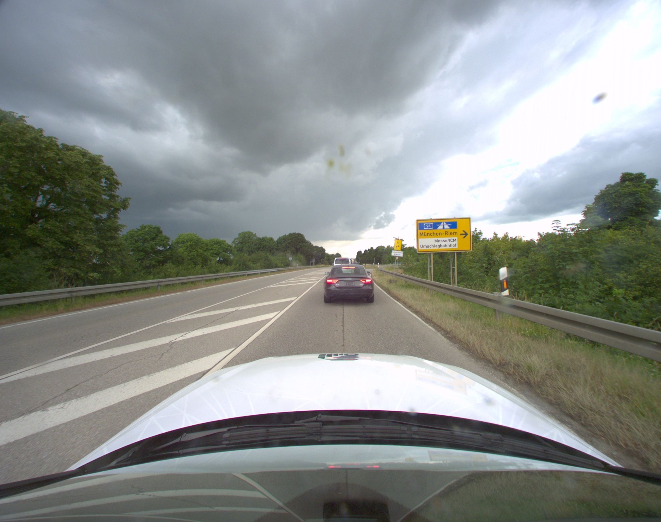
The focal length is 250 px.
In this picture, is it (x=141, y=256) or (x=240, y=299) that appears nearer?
(x=240, y=299)

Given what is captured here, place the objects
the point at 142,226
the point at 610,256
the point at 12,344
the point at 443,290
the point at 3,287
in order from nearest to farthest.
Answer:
the point at 12,344 → the point at 443,290 → the point at 3,287 → the point at 610,256 → the point at 142,226

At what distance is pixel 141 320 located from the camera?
22.1 feet

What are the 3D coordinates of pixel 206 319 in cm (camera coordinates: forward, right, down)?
(662, -345, 159)

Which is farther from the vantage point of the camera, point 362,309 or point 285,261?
point 285,261

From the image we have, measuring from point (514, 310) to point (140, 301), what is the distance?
41.5 ft

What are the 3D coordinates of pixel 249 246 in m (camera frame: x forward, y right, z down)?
(74.80, -25.93, -3.83)

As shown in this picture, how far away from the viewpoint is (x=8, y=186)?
10651mm

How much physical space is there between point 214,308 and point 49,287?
676 centimetres

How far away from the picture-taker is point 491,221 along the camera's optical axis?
10.3 m

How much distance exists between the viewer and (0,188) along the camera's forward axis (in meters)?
8.94

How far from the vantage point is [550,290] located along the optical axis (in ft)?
20.3

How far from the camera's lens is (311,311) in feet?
25.1

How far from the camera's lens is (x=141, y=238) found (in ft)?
131

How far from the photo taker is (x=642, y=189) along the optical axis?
1540 cm

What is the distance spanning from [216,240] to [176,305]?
2531 inches

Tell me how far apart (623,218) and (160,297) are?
27489 mm

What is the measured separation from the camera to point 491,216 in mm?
10443

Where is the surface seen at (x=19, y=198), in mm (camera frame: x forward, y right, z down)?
(10643, -13576, -2606)

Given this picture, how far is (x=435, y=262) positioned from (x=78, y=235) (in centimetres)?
3765

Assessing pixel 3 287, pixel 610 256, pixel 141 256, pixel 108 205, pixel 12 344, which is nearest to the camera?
pixel 12 344

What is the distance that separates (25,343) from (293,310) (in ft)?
18.3

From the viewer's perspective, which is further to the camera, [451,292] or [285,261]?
[285,261]
